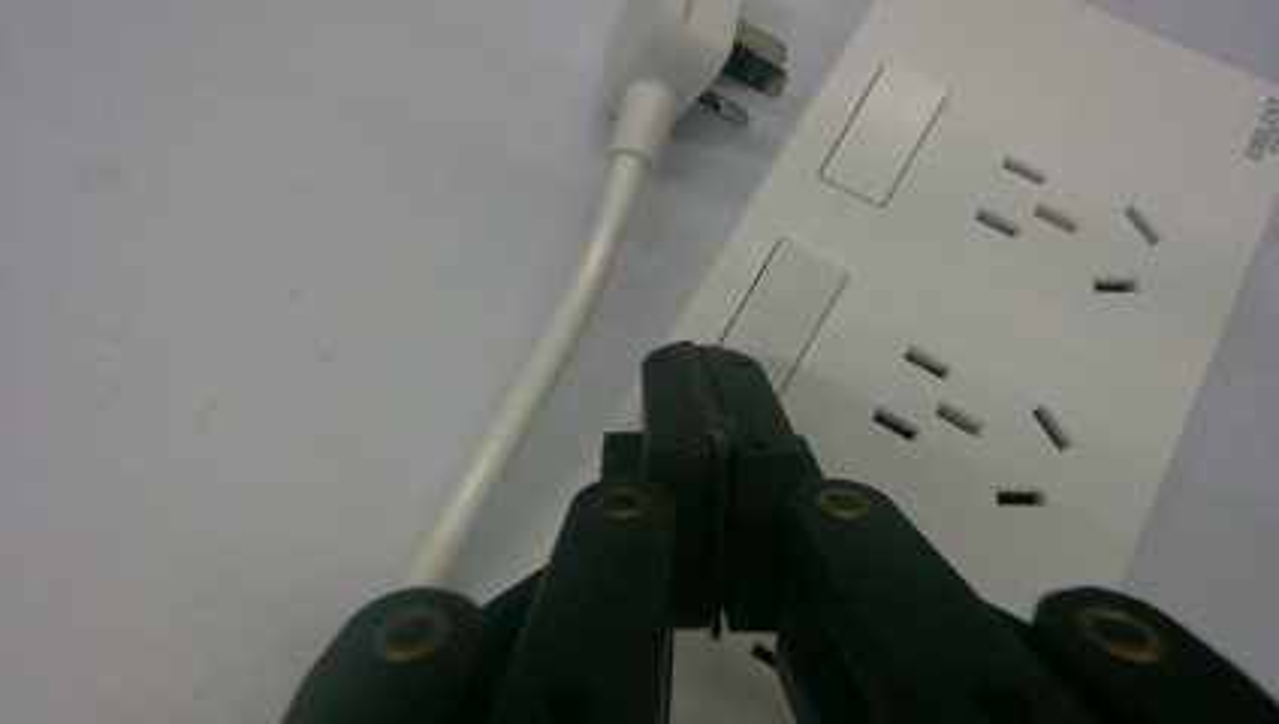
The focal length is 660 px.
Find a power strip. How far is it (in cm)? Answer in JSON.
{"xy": [975, 282], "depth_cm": 11.8}
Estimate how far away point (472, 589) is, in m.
0.131
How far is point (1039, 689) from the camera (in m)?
0.048
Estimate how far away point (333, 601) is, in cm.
13.1
